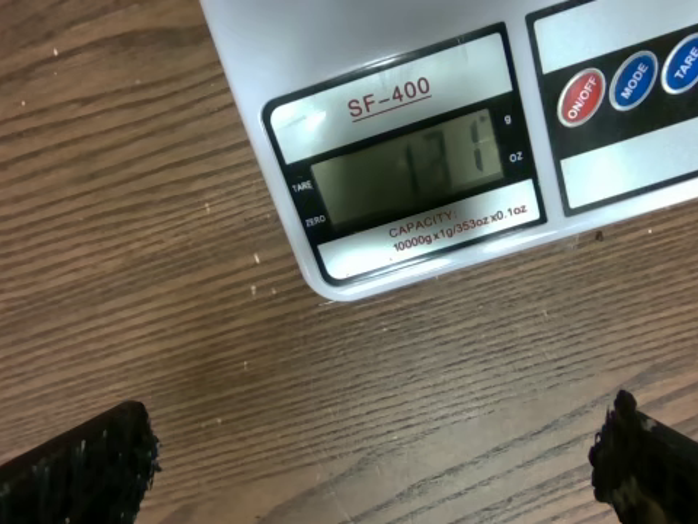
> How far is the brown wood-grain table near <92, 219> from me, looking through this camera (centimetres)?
16.3 cm.
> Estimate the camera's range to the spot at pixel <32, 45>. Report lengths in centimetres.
15.3 cm.
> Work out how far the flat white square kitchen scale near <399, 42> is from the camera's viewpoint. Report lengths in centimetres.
12.2 cm.
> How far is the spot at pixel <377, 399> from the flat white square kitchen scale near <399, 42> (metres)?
0.115 m.
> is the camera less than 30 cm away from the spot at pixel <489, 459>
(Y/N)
Y.
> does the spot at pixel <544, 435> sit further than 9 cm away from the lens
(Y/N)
Y.
